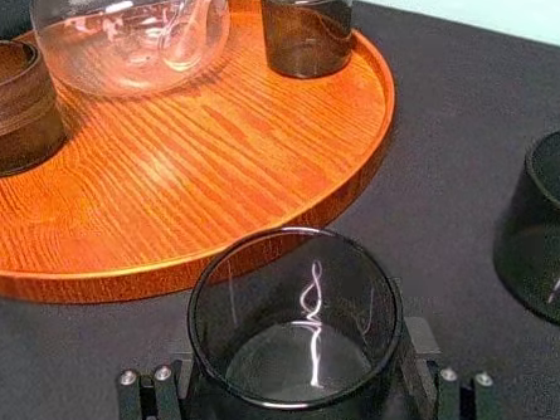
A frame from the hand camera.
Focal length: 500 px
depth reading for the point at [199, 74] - 378 mm
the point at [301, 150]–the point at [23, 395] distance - 188 mm
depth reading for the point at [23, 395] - 200 mm
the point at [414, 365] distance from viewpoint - 162 mm
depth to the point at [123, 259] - 245 mm
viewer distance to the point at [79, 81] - 341 mm
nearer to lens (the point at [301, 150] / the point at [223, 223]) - the point at [223, 223]
